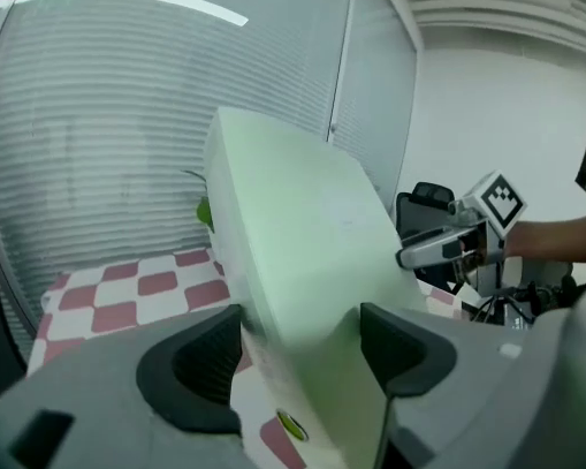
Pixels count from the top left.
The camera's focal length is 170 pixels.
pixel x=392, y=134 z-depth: 102.5 cm
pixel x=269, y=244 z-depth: 8.7 cm
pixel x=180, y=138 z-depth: 36.1 cm
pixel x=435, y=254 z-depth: 16.7 cm
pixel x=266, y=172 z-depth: 10.0 cm
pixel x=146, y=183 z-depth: 35.0 cm
